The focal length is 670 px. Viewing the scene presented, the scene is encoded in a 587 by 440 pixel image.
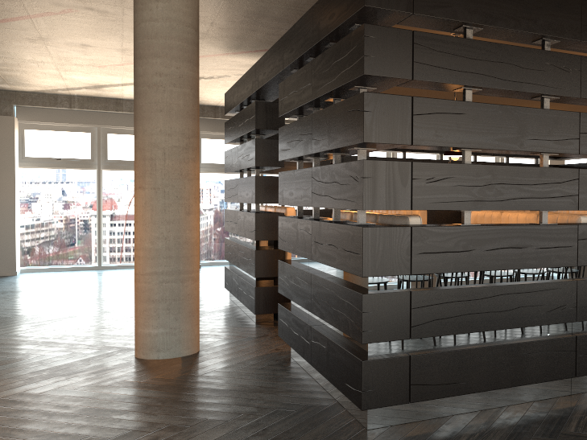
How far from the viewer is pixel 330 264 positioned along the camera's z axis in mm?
4617

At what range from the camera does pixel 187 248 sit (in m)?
6.35

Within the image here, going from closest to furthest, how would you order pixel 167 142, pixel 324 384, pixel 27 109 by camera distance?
pixel 324 384, pixel 167 142, pixel 27 109

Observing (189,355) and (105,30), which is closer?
(189,355)

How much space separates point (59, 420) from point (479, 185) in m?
2.91

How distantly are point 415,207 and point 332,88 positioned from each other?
1.06 meters

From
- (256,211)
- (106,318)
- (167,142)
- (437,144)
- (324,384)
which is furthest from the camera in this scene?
(106,318)

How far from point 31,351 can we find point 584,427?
16.3ft

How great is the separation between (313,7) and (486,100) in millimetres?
4264

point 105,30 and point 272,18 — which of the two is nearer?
point 272,18

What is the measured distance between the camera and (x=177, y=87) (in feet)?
20.5

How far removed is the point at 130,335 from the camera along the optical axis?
7.49m

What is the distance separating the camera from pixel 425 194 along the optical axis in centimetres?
400

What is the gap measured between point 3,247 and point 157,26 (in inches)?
327

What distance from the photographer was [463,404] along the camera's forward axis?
415 cm

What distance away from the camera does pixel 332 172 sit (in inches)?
180

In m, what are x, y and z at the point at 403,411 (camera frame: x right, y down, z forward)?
(0.64, 1.16, 4.07)

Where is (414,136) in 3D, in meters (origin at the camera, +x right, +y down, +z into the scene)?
(0.68, -0.50, 3.97)

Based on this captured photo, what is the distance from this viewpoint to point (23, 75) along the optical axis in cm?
1165

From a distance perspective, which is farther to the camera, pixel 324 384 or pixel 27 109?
pixel 27 109

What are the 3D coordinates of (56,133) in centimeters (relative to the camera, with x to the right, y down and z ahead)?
(-396, -155, 1412)

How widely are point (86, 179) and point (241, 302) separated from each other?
6701mm

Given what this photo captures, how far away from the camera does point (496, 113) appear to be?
408cm
